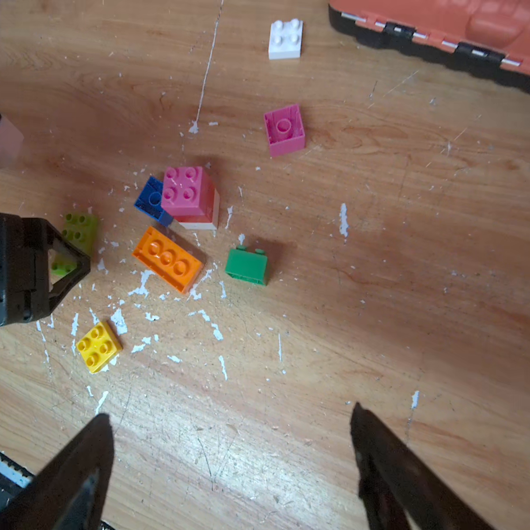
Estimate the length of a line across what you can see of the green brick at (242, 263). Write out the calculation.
Physical size: about 3.2 cm
Opposite edges: (227, 260), (266, 268)
Size in the image = sqrt((266 - 227)^2 + (268 - 260)^2) = 40 px
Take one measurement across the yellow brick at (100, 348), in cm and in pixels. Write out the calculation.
Physical size: about 3.3 cm
Opposite edges: (86, 333), (111, 359)
Size in the image = sqrt((111 - 86)^2 + (359 - 333)^2) = 36 px
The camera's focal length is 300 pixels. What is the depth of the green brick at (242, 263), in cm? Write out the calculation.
Distance from the camera = focal length * physical size / size in the image = 300 * 3.2 / 40 = 24.0 cm
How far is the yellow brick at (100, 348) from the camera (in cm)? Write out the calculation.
Distance from the camera = focal length * physical size / size in the image = 300 * 3.3 / 36 = 27.5 cm
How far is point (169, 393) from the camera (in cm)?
26.2
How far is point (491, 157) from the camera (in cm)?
24.5
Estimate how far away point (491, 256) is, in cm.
23.1
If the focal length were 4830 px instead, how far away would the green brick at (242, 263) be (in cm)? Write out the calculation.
Distance from the camera = focal length * physical size / size in the image = 4830 * 3.2 / 40 = 386.4 cm
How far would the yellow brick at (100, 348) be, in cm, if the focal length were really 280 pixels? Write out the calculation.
Distance from the camera = focal length * physical size / size in the image = 280 * 3.3 / 36 = 25.7 cm
